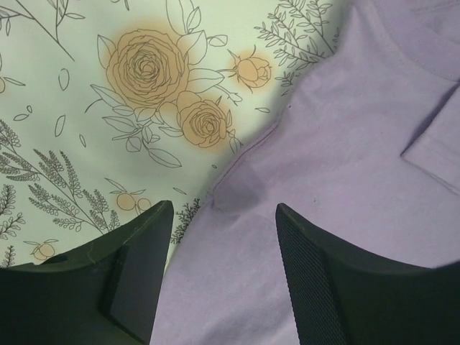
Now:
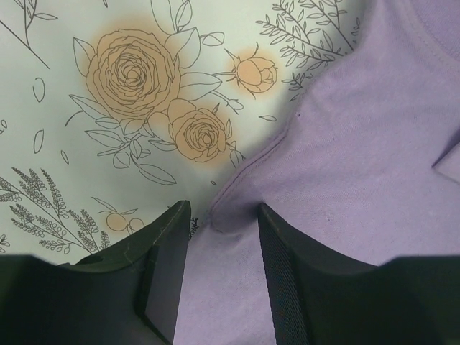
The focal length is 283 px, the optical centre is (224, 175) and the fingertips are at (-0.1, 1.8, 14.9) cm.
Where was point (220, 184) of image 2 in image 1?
[221, 168]
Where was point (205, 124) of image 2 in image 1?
[208, 114]
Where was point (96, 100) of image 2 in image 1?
[114, 90]
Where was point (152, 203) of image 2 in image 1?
[158, 185]
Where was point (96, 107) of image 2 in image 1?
[114, 96]
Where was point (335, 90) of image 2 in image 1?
[320, 86]
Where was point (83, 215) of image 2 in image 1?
[95, 195]
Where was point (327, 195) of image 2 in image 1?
[313, 179]
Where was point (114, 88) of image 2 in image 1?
[131, 79]
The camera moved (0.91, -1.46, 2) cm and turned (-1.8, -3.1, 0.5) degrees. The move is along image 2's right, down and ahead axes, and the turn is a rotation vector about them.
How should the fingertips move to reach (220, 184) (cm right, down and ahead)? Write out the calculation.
In image 1: (221, 168)
Lens distortion: small
Without the rotation = (221, 168) rotated by (1.8, 3.1, -0.5) degrees = (236, 159)
Disparity in y = 159 - 184 = -25 px
Pixels from centre = 159 - 175 = -16 px
Depth = (focal length * move down - pixels from centre * move ahead) / disparity = (283 * (-1.46) - (-16) * 2) / (-25) = (-413.18 - (-32)) / (-25) = -381.18 / (-25) = 15.2 cm
Right of the camera = (x - centre x) * depth / focal length = (220 - 224) * 15.2 / 283 = -0.2 cm
Down from the camera = (y - centre y) * depth / focal length = (184 - 175) * 15.2 / 283 = 0.5 cm
From the fingertips = (right, down, depth) - fingertips = (-0.2, 0.5, 15.2) - (-0.1, 1.8, 14.9) = (-0.1, -1.3, 0.3) cm
Between the fingers? maybe
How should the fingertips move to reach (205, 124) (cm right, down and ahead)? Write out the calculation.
In image 1: (208, 114)
Lens distortion: small
Without the rotation = (208, 114) rotated by (1.8, 3.1, -0.5) degrees = (223, 105)
Disparity in y = 105 - 124 = -19 px
Pixels from centre = 105 - 175 = -70 px
Depth = (focal length * move down - pixels from centre * move ahead) / disparity = (283 * (-1.46) - (-70) * 2) / (-19) = (-413.18 - (-140)) / (-19) = -273.18 / (-19) = 14.4 cm
Right of the camera = (x - centre x) * depth / focal length = (205 - 224) * 14.4 / 283 = -1.0 cm
Down from the camera = (y - centre y) * depth / focal length = (124 - 175) * 14.4 / 283 = -2.6 cm
From the fingertips = (right, down, depth) - fingertips = (-1.0, -2.6, 14.4) - (-0.1, 1.8, 14.9) = (-0.9, -4.4, -0.5) cm
Between the fingers? no
